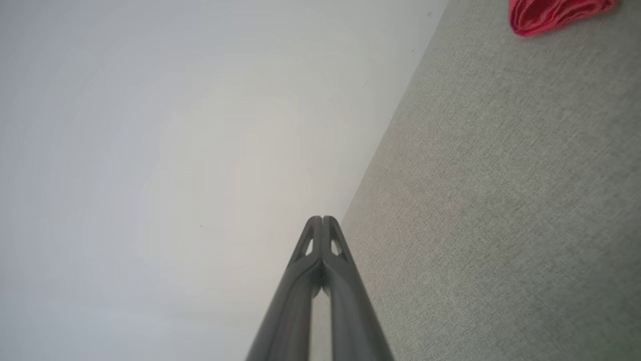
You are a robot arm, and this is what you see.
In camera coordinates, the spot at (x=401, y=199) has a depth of 26.8 centimetres.
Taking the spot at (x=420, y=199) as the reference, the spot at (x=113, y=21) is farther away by 18.0 centimetres.
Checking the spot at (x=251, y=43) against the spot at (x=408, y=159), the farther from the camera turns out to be the spot at (x=251, y=43).
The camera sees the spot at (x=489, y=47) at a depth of 20.0 centimetres.
